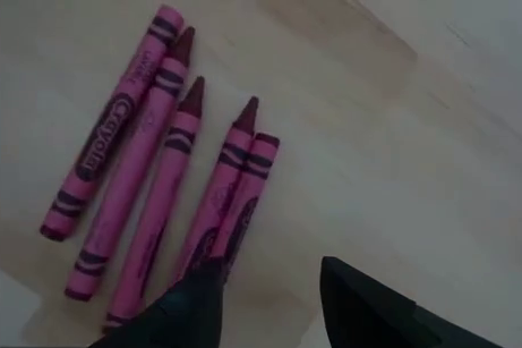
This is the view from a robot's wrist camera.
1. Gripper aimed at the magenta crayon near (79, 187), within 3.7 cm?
no
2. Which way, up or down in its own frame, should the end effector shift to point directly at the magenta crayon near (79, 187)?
up
